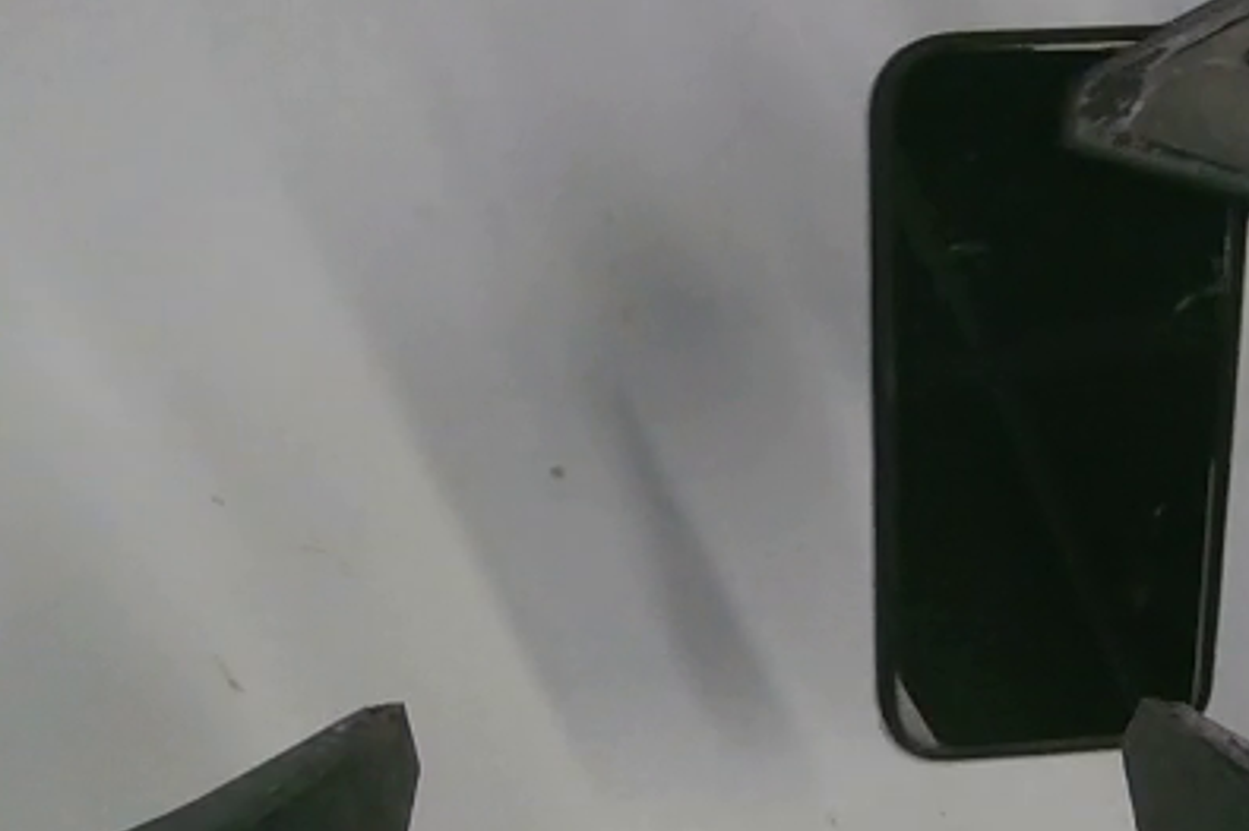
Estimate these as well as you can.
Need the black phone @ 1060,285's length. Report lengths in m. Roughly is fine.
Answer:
Around 0.15 m, longest side.
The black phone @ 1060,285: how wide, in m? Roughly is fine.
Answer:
The black phone @ 1060,285: about 0.08 m.
